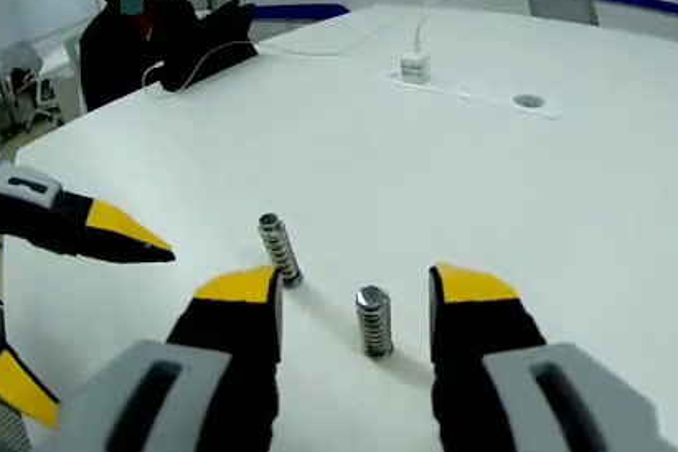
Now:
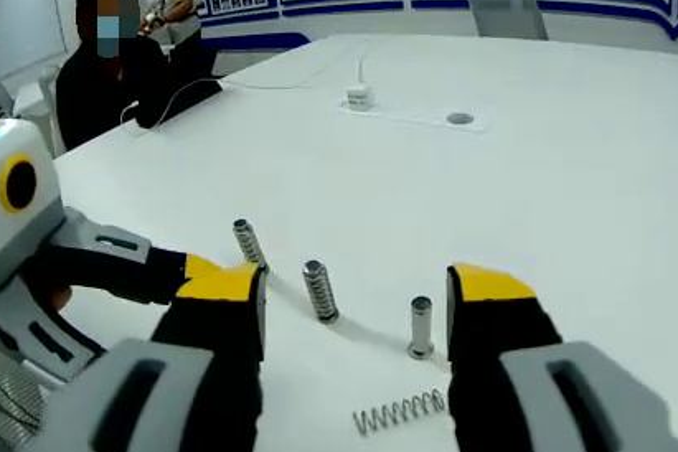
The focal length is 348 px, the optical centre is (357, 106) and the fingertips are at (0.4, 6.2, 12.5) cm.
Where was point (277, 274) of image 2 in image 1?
[306, 279]
